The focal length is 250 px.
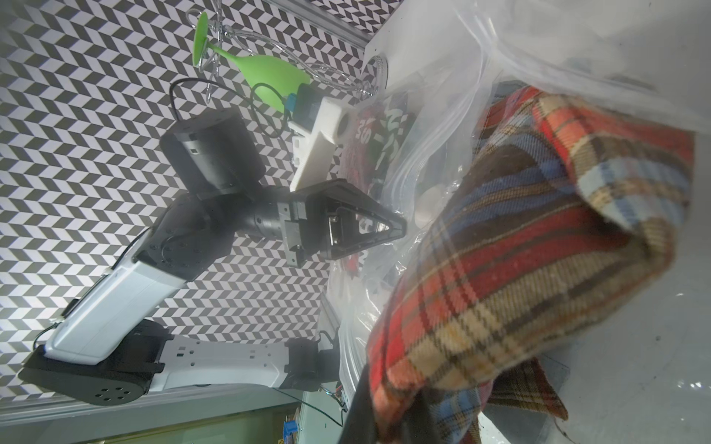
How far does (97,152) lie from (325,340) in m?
0.61

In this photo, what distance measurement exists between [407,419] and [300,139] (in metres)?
0.21

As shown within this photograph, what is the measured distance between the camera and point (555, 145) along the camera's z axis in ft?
0.25

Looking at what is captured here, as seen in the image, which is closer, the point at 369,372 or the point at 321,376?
the point at 369,372

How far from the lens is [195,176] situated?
234 millimetres

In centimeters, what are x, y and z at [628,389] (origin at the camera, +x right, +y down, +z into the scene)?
(16.5, 9.4, 15.3)

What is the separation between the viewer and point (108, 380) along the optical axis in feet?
1.02

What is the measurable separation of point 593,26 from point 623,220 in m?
0.23

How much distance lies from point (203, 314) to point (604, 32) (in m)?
0.87

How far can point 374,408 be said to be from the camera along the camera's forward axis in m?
0.06

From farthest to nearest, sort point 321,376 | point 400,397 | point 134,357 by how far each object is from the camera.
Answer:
point 321,376 → point 134,357 → point 400,397

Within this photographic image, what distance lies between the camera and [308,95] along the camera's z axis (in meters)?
0.21

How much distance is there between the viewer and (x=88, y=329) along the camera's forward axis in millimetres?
280

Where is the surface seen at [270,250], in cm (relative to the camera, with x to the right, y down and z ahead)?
(-25.3, 6.5, 69.9)

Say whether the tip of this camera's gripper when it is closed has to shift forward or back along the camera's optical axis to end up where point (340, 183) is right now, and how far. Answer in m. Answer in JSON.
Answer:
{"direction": "forward", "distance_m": 0.144}

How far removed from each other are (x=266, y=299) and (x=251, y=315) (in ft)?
0.22

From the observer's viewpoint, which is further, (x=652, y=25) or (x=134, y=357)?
(x=134, y=357)

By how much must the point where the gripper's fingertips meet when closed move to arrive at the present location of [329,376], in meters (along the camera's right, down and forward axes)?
(-0.068, 0.227, 0.397)

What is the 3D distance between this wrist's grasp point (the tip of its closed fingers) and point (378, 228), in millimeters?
159

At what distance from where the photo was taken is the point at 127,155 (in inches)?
21.58

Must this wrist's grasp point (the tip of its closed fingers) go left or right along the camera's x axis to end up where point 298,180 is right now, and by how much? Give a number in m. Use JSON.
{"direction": "left", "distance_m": 0.061}

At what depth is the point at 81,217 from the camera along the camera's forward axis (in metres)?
0.54

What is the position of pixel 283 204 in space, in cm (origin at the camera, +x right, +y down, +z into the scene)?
(-6.8, -1.7, 21.7)

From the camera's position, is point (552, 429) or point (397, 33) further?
point (397, 33)

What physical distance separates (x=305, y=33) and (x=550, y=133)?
2.462 ft

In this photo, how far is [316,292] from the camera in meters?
0.80

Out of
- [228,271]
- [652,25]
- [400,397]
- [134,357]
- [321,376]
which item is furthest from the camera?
[228,271]
